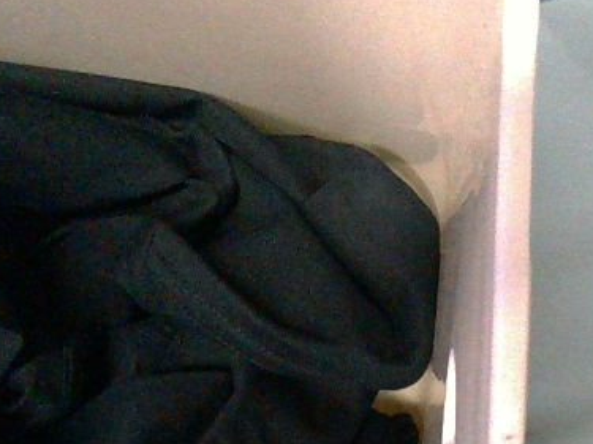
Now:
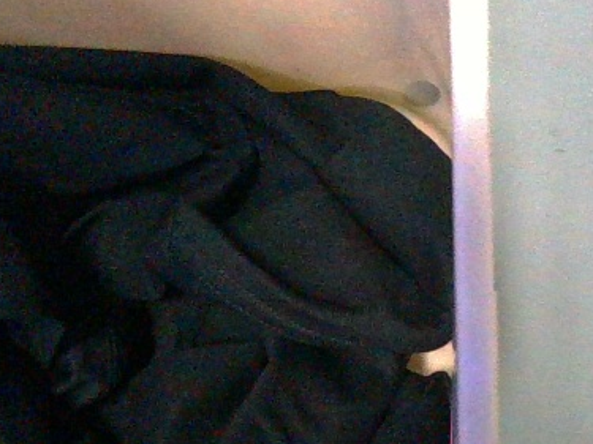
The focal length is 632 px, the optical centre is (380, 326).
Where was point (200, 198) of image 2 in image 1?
moved
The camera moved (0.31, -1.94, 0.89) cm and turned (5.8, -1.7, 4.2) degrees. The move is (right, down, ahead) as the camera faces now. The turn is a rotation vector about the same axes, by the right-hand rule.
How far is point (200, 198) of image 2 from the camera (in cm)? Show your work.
Same point in image 1: it moved, so can't triangulate
Depth ≈ 24.9 cm
